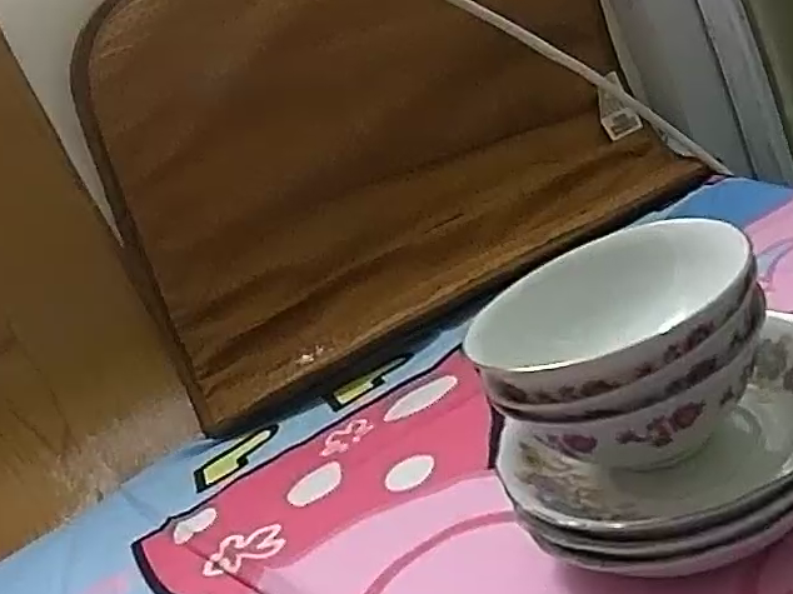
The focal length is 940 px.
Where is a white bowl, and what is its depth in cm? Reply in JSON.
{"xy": [641, 298], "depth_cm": 29.2}
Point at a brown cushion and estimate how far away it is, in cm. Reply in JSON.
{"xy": [328, 156], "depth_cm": 59.4}
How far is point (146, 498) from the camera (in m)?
0.520
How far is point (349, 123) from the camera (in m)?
0.592
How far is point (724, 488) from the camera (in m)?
0.262
